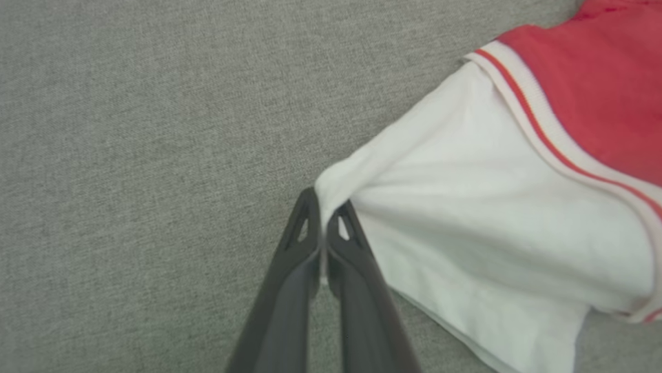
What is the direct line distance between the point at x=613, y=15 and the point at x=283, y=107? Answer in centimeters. Approx. 15.6 centimeters.
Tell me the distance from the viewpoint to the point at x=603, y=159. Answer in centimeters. Approx. 13.4 centimeters.
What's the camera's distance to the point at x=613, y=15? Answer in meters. Approx. 0.152 meters.
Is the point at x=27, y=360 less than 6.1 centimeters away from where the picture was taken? No.
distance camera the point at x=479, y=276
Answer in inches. Approx. 5.1 inches.
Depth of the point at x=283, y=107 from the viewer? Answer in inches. Approx. 5.6 inches.
